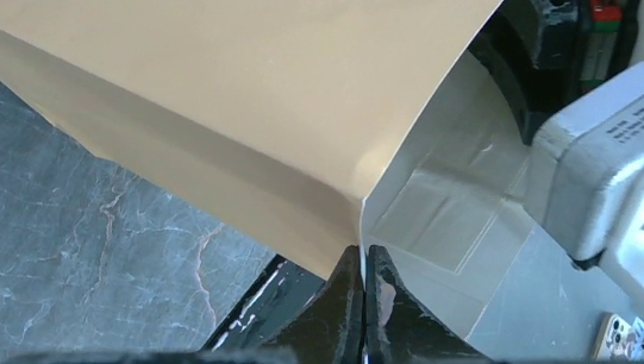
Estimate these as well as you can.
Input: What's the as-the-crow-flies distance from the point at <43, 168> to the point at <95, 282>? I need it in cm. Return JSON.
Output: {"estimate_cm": 7.6}
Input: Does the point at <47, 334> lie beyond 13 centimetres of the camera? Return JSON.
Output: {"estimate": true}
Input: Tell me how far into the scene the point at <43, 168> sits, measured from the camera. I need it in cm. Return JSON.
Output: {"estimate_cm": 31.8}
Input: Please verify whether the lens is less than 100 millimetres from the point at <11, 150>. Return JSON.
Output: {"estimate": false}
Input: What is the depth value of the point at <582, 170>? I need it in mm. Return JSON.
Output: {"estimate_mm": 115}
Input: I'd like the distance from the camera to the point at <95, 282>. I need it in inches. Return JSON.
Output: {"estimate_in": 13.1}
